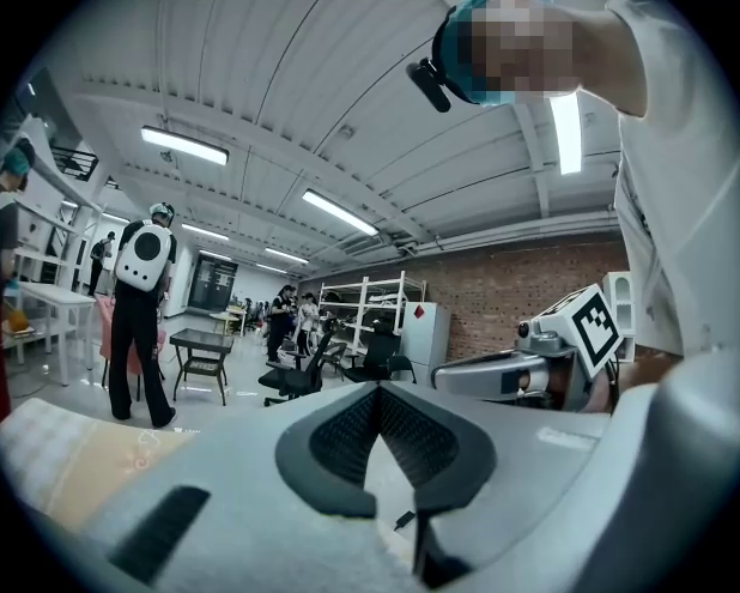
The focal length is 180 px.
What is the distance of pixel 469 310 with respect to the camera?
8.510 feet

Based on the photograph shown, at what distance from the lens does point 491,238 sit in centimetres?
225.3

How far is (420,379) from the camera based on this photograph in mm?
2324

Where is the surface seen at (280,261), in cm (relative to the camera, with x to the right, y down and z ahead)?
(-286.5, -111.5, 544.4)

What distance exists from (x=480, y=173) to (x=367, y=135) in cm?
134.9

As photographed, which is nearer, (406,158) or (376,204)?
(406,158)

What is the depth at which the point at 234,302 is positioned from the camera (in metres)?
4.954

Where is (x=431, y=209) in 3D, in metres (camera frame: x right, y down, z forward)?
(0.950, -1.357, 2.558)

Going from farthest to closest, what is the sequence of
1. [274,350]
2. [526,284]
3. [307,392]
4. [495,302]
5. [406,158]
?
[274,350], [495,302], [526,284], [406,158], [307,392]

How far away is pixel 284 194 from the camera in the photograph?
2.685 metres

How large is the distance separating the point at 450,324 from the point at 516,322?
100.7 centimetres

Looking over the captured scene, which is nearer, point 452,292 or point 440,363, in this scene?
point 440,363

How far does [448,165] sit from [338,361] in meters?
3.405

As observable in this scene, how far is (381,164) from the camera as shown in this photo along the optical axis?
1.879 metres

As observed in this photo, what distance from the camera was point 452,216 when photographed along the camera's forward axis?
2.626 meters

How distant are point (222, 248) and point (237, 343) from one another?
2.994 m

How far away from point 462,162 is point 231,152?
292.2 centimetres

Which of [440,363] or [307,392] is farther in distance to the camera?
[440,363]

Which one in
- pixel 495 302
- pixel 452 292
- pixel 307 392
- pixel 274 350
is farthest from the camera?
pixel 274 350

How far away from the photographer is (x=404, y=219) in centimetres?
280.4

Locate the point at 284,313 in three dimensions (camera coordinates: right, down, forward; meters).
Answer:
(-1.686, 0.331, 3.381)

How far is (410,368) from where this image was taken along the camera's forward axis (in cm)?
227.6

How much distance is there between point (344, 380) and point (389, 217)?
2930mm
